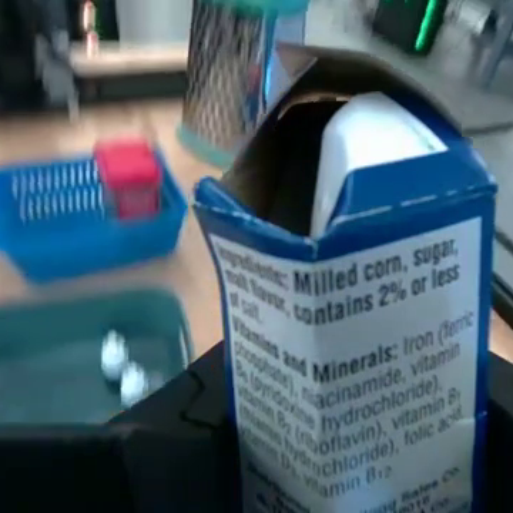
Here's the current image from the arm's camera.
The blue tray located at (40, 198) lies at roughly 438 millimetres from the camera.
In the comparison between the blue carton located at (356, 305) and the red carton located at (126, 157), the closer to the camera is the blue carton.
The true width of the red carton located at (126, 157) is 48 millimetres.
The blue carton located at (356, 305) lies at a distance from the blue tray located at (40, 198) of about 466 millimetres.
